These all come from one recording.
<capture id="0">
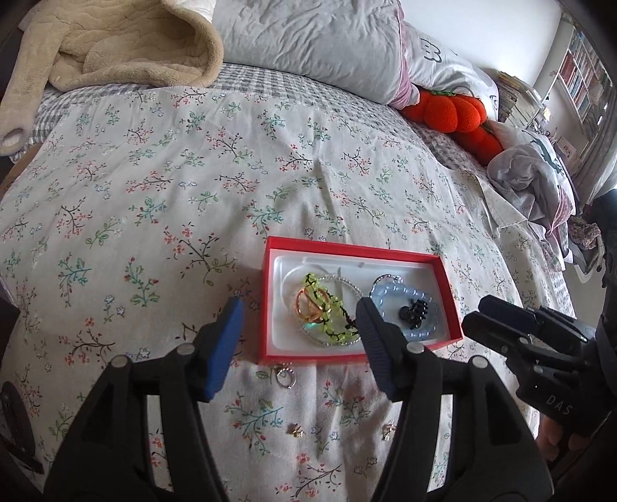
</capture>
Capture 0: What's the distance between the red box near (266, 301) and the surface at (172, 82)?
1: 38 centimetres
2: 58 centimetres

1

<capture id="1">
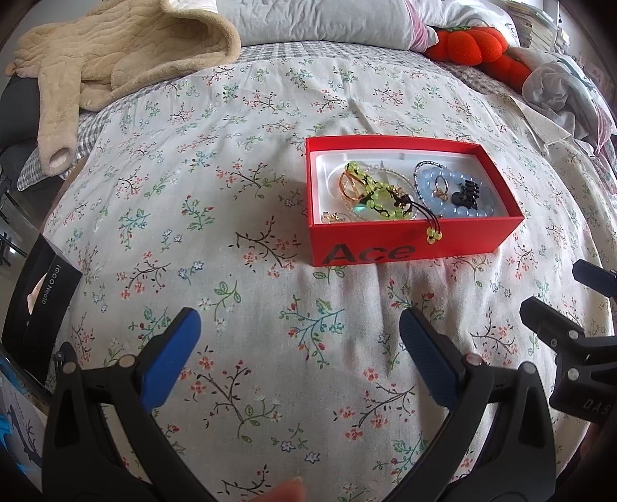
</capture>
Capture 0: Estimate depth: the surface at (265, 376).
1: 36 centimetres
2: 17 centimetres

2

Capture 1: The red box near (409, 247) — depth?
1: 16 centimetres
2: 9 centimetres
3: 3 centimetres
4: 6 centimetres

1

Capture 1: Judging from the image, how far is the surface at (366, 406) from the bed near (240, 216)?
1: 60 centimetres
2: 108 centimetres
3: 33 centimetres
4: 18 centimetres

4

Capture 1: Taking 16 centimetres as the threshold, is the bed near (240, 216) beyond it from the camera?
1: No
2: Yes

2

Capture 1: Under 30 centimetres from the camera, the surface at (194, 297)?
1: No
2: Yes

2

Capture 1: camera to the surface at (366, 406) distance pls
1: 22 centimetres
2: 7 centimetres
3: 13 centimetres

3

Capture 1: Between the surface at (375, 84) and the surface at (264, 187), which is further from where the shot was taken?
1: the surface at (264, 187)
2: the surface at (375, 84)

2

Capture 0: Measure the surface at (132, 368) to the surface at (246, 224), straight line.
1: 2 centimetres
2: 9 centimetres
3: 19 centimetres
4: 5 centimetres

3

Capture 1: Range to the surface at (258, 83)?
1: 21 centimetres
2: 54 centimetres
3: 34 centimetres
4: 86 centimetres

3

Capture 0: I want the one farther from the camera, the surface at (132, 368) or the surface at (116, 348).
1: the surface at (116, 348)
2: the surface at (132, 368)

1

